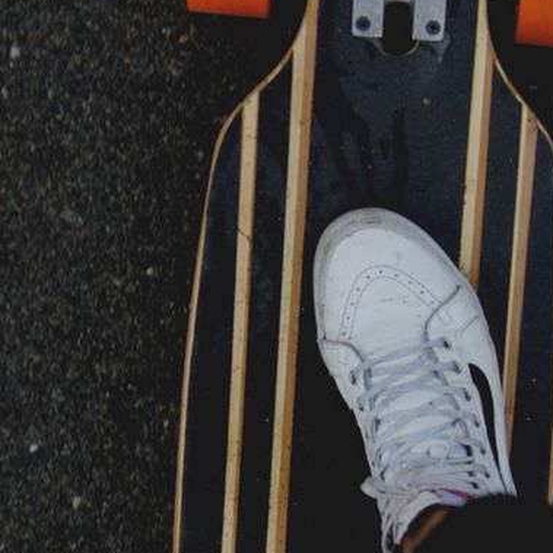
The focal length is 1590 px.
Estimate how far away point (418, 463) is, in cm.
100.3
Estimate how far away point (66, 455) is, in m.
1.075
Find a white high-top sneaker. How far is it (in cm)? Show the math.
Pixel: (412, 368)
Edges: (368, 209), (450, 505)
Apparent size = sqrt((450 - 368)**2 + (505 - 209)**2) = 307 px
True size ~ 19.6 cm
Depth = focal length * true size / apparent size = 1590 * 19.6 / 307 = 101.5 cm
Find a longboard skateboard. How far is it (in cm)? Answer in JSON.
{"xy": [254, 317], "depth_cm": 103.4}
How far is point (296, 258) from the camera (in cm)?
103.0
